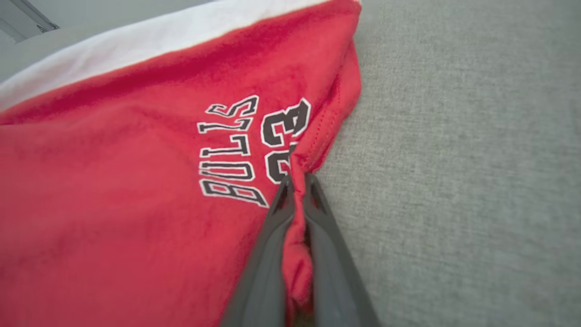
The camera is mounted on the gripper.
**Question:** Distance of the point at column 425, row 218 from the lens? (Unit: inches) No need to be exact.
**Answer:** 3 inches or so.

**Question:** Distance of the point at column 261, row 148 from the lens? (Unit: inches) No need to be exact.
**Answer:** 4 inches or so.

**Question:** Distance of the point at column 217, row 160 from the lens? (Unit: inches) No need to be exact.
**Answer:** 4 inches or so.

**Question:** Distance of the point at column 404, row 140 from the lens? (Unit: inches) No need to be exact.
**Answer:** 4 inches or so.

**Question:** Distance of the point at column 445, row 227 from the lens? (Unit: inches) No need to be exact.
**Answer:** 3 inches or so.

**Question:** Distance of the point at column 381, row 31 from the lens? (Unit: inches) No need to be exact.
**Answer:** 5 inches or so.

